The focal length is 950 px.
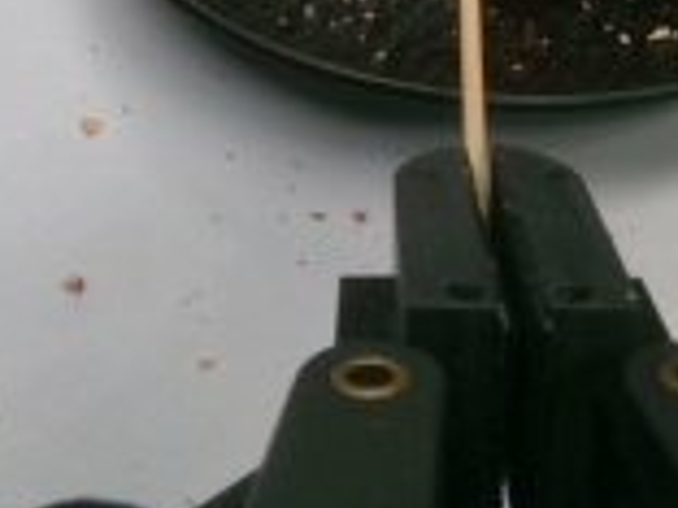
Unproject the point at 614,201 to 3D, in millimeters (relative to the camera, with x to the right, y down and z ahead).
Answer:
(60, -11, 201)

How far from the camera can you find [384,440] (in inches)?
2.61

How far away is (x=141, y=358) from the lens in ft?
0.588

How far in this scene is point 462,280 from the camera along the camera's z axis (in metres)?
0.082

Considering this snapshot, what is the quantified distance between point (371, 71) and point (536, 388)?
0.123m

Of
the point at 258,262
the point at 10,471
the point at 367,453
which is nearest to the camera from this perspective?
the point at 367,453

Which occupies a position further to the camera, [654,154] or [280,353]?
[654,154]

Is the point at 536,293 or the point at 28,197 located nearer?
the point at 536,293

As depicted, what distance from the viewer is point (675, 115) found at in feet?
0.710

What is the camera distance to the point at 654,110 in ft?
0.712

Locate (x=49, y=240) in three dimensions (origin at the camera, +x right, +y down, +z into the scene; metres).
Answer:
(-0.058, -0.003, 0.194)

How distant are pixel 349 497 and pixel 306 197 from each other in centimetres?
14.3

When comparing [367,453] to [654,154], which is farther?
[654,154]

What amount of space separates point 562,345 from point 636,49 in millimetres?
145

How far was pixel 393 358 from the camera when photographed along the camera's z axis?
7.5 cm

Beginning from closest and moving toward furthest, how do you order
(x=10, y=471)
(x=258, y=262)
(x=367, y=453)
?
1. (x=367, y=453)
2. (x=10, y=471)
3. (x=258, y=262)

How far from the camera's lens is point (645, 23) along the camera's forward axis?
212 millimetres

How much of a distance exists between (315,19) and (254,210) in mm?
46

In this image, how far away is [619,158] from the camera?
0.208 meters

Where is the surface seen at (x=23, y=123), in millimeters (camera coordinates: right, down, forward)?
(-70, -30, 214)

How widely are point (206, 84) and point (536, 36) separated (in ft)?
0.254

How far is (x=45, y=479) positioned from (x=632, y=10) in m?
0.162

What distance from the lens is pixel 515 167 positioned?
104 millimetres
